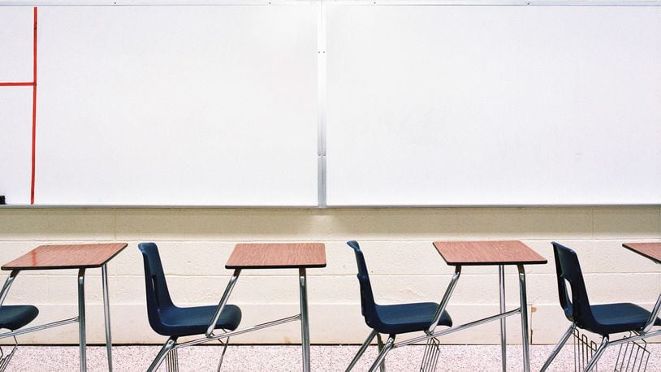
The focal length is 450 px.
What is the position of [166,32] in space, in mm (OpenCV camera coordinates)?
(-1012, -947, 2752)

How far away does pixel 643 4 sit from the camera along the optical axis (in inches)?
109

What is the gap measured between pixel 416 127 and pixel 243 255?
138 cm

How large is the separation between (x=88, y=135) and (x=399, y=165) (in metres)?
1.92

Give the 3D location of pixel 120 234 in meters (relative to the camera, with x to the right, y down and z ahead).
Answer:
(-1.33, 0.31, 2.84)

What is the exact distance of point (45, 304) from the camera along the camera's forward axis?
284 centimetres

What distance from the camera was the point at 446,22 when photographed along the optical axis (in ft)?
9.04

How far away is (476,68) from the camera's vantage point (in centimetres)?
277

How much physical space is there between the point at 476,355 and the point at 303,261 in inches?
58.8

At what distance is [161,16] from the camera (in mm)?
2744

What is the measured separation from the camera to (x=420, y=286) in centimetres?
287

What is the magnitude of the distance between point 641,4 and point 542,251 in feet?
5.39

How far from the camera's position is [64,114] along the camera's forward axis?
2.75m

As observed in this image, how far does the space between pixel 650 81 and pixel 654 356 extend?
167cm

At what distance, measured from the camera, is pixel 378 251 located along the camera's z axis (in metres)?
2.86

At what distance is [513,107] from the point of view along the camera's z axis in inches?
109

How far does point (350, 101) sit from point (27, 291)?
2375 millimetres

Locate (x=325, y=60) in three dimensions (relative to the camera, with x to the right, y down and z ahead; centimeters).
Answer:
(-3, -77, 275)
